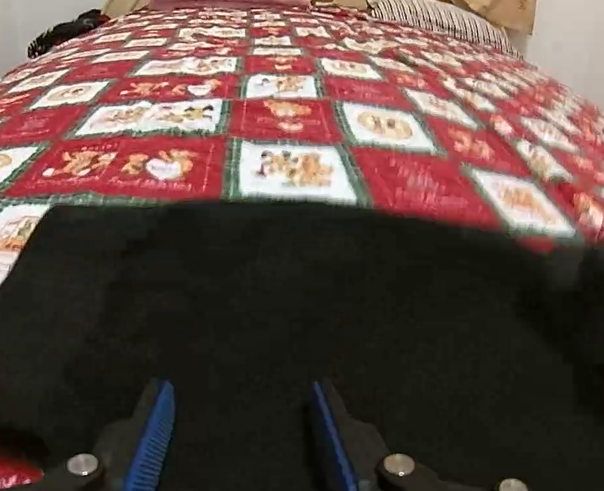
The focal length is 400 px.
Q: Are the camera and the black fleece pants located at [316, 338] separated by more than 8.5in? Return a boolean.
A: False
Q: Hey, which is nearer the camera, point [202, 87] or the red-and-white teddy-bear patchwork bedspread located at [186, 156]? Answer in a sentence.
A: From the camera's viewpoint, the closer of point [202, 87] and the red-and-white teddy-bear patchwork bedspread located at [186, 156] is the red-and-white teddy-bear patchwork bedspread located at [186, 156].
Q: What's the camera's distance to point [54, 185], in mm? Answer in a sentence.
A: The range from the camera to point [54, 185] is 227mm.
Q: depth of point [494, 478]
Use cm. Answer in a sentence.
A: Seen from the camera, point [494, 478] lies at a depth of 10cm.
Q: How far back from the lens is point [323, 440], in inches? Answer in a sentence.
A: Point [323, 440] sits 4in from the camera.
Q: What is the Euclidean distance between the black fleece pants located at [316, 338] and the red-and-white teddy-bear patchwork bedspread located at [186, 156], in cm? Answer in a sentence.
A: The real-world distance between the black fleece pants located at [316, 338] and the red-and-white teddy-bear patchwork bedspread located at [186, 156] is approximately 18cm.
